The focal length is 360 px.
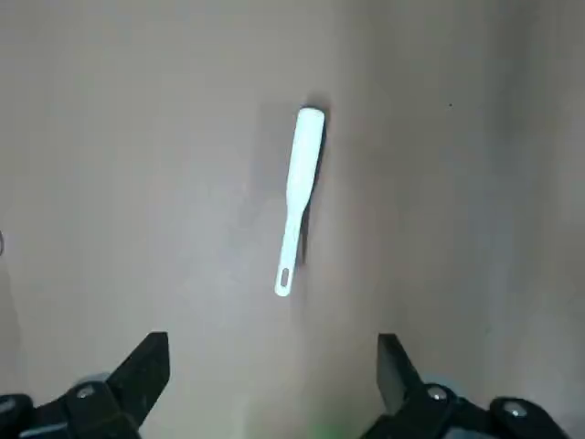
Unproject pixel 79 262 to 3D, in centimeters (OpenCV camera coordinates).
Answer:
(-36.9, 6.6, 60.4)

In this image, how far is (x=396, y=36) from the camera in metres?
0.525

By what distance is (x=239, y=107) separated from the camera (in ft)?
1.803

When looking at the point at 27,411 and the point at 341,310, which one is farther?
the point at 341,310

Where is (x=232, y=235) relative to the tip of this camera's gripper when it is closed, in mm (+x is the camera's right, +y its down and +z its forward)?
(-94, -33, 434)

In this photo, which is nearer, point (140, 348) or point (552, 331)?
point (140, 348)

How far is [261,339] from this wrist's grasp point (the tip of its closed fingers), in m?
0.497

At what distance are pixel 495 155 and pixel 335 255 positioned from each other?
30.1 cm

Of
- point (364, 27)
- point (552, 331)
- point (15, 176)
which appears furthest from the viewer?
point (552, 331)

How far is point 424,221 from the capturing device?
58.0 cm

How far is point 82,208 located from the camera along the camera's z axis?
1.921 ft

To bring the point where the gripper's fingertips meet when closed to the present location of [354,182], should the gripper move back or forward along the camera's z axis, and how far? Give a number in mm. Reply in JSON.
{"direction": "forward", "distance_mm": 413}

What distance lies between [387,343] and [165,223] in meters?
0.524

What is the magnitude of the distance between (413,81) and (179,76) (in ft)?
1.175

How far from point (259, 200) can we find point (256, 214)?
0.023 metres

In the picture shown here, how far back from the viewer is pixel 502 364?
0.628 metres

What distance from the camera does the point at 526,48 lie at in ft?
1.726

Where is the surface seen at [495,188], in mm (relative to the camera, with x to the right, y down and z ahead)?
(325, -58, 567)

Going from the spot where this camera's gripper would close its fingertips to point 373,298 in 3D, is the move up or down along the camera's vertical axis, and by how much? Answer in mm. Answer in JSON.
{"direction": "down", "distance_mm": 76}

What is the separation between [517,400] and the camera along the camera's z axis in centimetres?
9.8

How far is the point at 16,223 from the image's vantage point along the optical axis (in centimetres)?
59.3

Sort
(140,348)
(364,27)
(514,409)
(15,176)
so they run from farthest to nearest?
(15,176) → (364,27) → (140,348) → (514,409)

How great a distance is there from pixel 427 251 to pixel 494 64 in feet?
0.995

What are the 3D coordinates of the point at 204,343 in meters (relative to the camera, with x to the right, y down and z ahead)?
(-0.160, 0.211, 0.629)

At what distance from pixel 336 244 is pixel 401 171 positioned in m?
0.157

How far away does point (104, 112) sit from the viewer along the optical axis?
1.818 feet

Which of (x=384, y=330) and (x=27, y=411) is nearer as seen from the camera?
(x=27, y=411)
